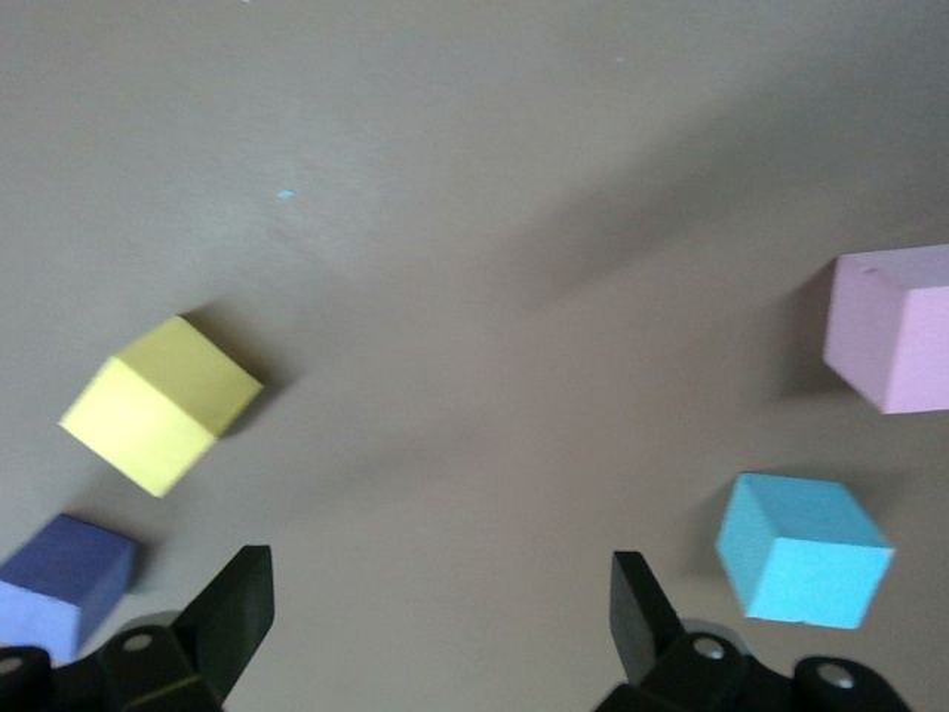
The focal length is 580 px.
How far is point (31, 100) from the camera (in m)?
0.291
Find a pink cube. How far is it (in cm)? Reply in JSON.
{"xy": [887, 327], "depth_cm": 25.6}
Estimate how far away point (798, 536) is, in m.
0.303
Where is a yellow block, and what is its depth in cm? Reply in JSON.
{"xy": [163, 399], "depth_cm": 29.0}
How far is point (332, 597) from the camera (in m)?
0.421
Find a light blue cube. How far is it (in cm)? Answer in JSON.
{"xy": [805, 556], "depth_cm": 30.3}
